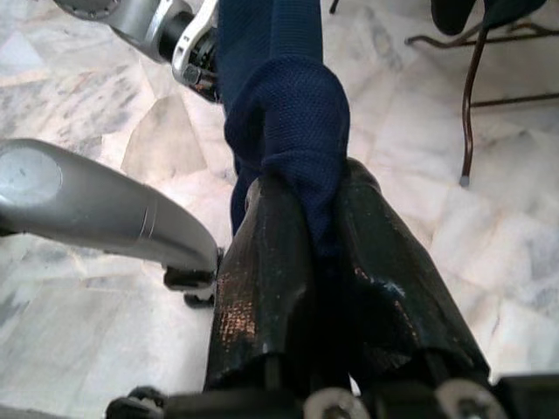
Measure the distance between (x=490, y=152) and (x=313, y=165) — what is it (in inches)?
46.52

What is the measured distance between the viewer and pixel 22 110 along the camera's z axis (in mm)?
1183

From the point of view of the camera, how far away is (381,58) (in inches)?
53.68

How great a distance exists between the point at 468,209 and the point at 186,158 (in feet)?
2.659

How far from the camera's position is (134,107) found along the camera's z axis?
1149 millimetres

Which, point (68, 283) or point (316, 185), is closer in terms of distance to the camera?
point (316, 185)

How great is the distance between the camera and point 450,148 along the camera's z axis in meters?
1.090

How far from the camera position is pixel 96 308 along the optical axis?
0.877 m

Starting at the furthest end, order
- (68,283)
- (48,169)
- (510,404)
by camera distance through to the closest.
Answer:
(68,283), (48,169), (510,404)

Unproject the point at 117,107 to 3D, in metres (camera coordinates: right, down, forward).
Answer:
(-0.535, -0.322, 1.156)

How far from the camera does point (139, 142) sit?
107.8cm

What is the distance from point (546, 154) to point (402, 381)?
3.975 feet

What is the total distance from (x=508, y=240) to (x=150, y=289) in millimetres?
923

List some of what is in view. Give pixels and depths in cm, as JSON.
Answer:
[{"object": "garment", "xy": [288, 113], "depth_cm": 7.7}]

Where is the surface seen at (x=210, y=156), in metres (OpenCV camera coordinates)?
(-0.204, -0.143, 1.031)

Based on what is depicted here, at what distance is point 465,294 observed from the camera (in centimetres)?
85.0

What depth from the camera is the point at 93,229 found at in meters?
0.346

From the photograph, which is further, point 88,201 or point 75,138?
point 75,138
